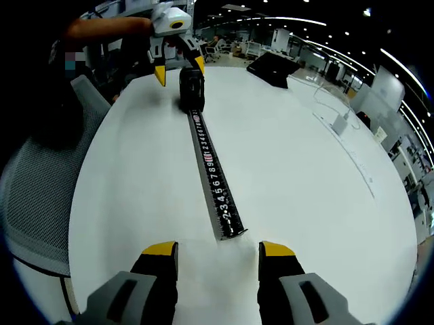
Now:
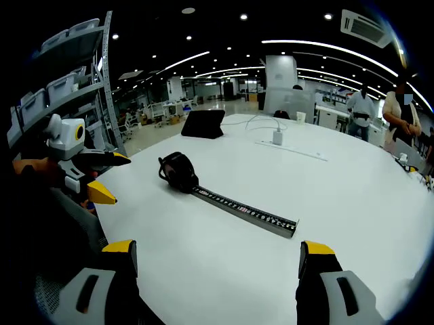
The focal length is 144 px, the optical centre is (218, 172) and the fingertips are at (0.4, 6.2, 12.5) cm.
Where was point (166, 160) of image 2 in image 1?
[182, 72]
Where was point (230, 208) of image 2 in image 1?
[199, 147]
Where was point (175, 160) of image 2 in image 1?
[186, 74]
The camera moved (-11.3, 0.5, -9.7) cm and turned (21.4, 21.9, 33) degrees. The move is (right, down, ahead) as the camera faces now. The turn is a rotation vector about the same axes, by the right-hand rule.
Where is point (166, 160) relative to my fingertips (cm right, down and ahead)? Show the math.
In image 1: (182, 72)
Lens distortion: too large to triangulate
Depth by eye ~ 31.1 cm
Right of the camera ~ -11.8 cm
Down from the camera ~ -2.8 cm
Offset = (right, down, depth) - fingertips = (-11.8, -2.8, 31.1) - (0.4, 6.2, 12.5) = (-12.2, -9.0, 18.6) cm
Would the fingertips close on that exact spot? no
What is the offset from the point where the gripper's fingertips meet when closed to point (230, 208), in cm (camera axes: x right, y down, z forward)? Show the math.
In image 1: (199, 147)
Lens distortion: small
With the camera's turn undone = (199, 147) rotated by (-21.4, -21.9, -33) degrees = (142, 234)
Shift in x = 142 - 230 = -88 px
Pixels from centre = 142 - 218 = -76 px
Depth = (focal length * move right - pixels from centre * move ahead) / shift = (144 * (-11.3) - (-76) * (-9.7)) / (-88) = (-1627.2 - 737.2) / (-88) = -2364.4 / (-88) = 26.9 cm
Right of the camera ~ 2.3 cm
Down from the camera ~ 6.9 cm
Offset = (right, down, depth) - fingertips = (2.3, 6.9, 26.9) - (0.4, 6.2, 12.5) = (1.9, 0.7, 14.4) cm
Would the fingertips close on that exact spot? no
